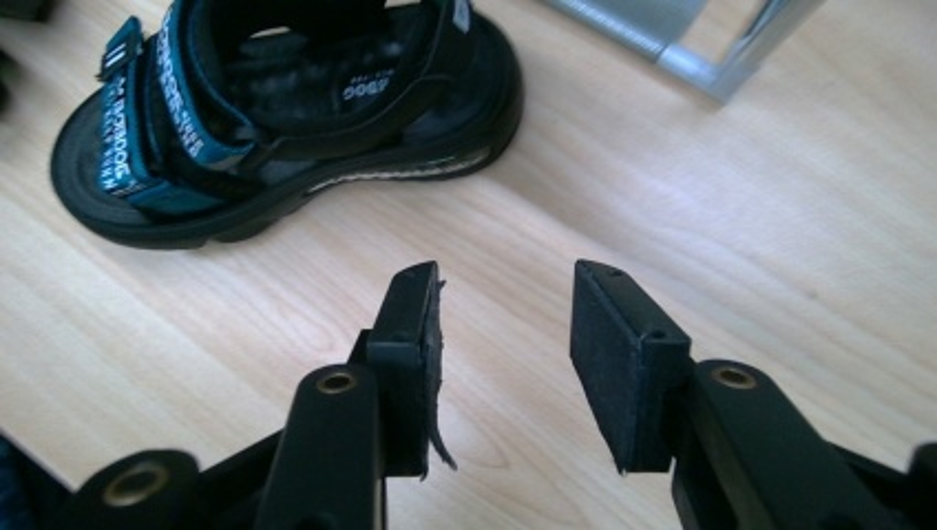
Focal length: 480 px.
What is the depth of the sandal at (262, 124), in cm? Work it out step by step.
Physical size ≈ 18.2 cm
Edges: (65, 124), (518, 124)
Apparent size = 518 - 65 = 453 px
Depth = focal length · physical size / apparent size = 480 · 18.2 / 453 = 19.3 cm
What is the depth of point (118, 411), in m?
0.212
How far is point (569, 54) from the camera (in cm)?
21.8
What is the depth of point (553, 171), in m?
0.213
